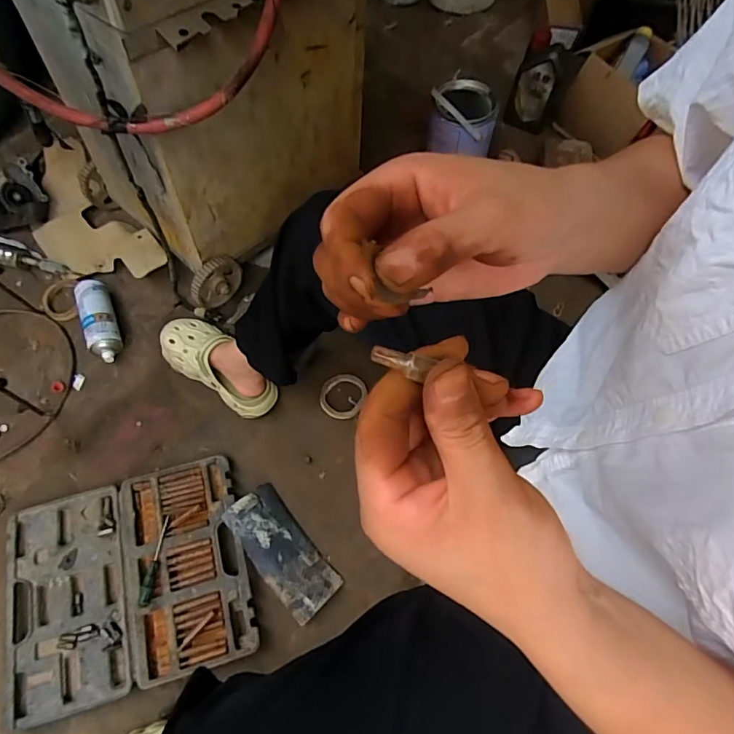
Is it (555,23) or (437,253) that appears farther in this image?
(555,23)

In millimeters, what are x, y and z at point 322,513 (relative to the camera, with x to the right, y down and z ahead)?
(-81, 270, 883)

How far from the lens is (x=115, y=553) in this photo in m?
0.826

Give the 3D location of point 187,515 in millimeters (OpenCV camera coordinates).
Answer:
(-318, 264, 850)

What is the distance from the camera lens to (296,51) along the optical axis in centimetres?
80.7

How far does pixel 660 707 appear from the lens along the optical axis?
7.69 inches

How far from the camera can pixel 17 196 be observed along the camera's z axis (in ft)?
3.603

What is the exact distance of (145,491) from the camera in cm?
86.3

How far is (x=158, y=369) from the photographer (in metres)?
0.999

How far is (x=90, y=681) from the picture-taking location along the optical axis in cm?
75.0

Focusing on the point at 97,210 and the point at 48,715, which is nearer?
the point at 48,715

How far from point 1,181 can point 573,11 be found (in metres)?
1.609

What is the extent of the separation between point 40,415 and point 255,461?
43.1 cm

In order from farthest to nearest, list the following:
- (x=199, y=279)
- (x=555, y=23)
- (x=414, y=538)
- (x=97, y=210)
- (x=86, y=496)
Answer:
(x=555, y=23) > (x=97, y=210) > (x=199, y=279) > (x=86, y=496) > (x=414, y=538)

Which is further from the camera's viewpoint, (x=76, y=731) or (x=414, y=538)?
(x=76, y=731)

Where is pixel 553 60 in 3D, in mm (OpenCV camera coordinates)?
(447, -735, 1157)

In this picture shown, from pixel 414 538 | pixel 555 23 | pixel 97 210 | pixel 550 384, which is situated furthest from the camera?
pixel 555 23

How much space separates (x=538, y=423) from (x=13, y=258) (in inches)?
46.29

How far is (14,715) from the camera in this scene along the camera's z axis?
2.384ft

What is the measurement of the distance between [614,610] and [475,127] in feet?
3.614

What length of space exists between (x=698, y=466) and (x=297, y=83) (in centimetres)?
88.5

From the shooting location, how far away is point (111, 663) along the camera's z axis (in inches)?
29.95

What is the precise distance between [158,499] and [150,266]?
19.17 inches
